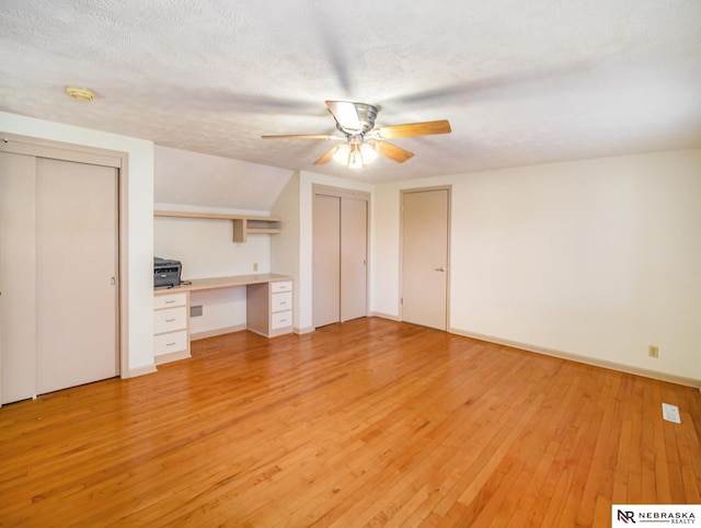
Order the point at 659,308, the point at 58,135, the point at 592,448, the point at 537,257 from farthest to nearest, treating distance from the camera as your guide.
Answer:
the point at 537,257 > the point at 659,308 > the point at 58,135 > the point at 592,448

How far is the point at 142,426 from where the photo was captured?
253cm

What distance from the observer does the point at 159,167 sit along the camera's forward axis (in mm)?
3781

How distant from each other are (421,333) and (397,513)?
11.0ft

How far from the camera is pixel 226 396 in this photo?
9.98 feet

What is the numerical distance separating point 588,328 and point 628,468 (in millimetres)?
2079

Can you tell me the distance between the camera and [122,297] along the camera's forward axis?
3.29 meters

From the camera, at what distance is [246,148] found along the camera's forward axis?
3543 millimetres

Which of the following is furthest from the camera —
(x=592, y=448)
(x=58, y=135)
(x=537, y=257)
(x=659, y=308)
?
(x=537, y=257)

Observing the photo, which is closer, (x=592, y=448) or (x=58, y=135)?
(x=592, y=448)

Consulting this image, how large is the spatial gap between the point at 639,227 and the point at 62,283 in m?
5.60

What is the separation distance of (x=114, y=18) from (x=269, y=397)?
9.01ft

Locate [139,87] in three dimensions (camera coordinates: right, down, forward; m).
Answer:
(-1.31, -1.10, 2.13)

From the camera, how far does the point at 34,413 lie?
8.84 ft

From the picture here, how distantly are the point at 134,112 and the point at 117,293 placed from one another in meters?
1.72

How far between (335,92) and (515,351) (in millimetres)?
3755

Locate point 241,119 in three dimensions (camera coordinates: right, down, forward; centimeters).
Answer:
(-86, -113, 269)

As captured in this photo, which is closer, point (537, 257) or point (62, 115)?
point (62, 115)

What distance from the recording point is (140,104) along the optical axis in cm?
242

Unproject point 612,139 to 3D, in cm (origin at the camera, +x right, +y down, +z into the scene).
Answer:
(234, -111, 305)

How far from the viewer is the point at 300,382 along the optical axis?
3.33 m

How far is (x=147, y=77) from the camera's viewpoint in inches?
78.4

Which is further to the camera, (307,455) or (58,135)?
(58,135)
